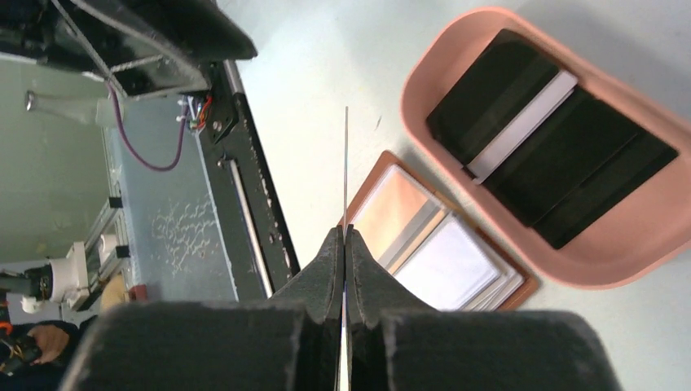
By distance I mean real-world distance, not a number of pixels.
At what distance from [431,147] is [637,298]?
15.7cm

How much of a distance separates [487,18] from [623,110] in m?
0.101

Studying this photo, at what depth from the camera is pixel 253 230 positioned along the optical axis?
0.465 meters

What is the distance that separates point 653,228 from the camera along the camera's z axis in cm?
19.8

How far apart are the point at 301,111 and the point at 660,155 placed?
1.057ft

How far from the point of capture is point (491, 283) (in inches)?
9.64

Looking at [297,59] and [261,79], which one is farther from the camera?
[261,79]

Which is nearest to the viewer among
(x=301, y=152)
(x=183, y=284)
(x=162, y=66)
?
(x=162, y=66)

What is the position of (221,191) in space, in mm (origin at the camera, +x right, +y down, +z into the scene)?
(-187, -6, 516)

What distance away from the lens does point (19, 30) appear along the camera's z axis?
0.273 m

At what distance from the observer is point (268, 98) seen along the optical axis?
45.1 centimetres

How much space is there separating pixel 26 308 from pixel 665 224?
1.234 m

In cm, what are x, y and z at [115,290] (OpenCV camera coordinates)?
(-53.6, 21.8, 80.0)

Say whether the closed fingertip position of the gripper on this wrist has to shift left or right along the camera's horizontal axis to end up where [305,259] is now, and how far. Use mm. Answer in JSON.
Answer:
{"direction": "left", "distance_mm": 48}

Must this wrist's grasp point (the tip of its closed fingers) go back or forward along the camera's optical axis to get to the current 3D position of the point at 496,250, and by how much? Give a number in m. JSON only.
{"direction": "forward", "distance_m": 0.108}

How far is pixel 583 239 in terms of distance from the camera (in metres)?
0.220

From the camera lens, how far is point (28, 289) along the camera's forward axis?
0.867m

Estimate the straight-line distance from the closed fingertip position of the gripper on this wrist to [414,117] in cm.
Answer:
15.4

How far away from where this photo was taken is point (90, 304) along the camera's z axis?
3.110ft

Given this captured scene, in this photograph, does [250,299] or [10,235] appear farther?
[10,235]

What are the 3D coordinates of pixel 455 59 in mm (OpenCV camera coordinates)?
(81, -103, 263)

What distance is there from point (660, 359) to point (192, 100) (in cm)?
62.5

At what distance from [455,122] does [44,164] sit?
64.25 inches

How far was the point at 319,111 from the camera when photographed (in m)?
0.389

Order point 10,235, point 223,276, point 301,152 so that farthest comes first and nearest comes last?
point 10,235
point 223,276
point 301,152

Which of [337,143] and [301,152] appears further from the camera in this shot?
[301,152]

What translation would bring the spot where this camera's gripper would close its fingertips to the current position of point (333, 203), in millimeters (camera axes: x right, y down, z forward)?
(-14, -9, 222)
